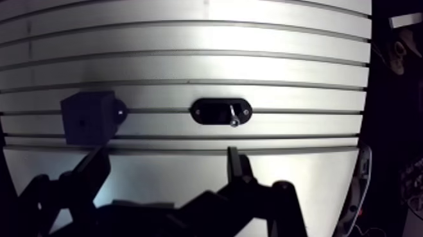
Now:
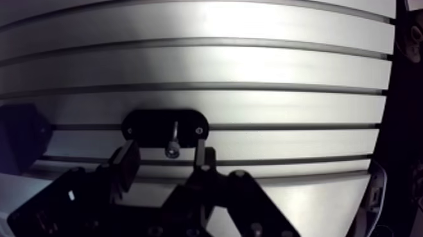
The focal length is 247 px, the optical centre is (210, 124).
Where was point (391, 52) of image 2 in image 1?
[368, 62]
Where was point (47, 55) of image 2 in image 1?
[130, 54]
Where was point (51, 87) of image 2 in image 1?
[132, 79]
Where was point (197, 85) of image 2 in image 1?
[243, 82]
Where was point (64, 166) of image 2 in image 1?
[131, 144]
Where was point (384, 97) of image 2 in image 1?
[365, 92]
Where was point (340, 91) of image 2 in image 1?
[334, 88]
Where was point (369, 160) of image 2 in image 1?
[357, 138]
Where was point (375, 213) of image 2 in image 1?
[365, 180]
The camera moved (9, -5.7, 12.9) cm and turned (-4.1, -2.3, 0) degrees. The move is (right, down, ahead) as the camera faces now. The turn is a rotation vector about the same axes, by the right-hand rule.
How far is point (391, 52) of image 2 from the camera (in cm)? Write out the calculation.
In image 1: (368, 62)
Lens distortion: too large to triangulate
Depth by eye ~ 25.4 cm
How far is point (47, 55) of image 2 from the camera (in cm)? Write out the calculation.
In image 1: (130, 54)
Lens distortion: too large to triangulate
Depth by eye ~ 25.7 cm
